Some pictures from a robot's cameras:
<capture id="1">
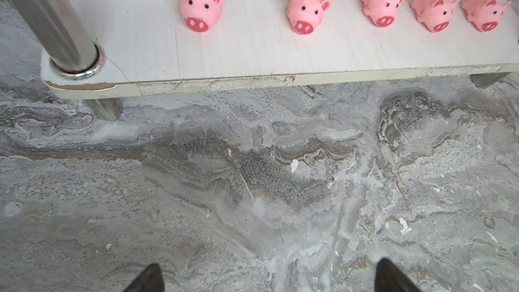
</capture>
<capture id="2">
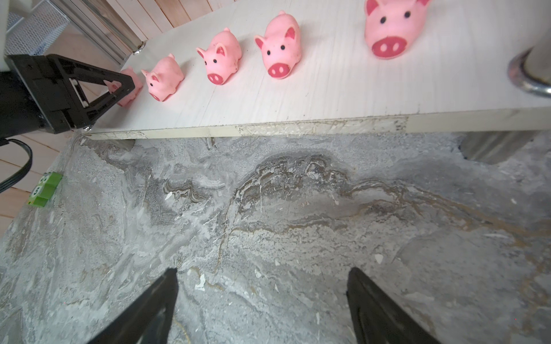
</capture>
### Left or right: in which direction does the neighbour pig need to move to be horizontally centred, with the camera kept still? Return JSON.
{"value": "right"}

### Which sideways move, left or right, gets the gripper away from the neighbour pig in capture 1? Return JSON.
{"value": "left"}

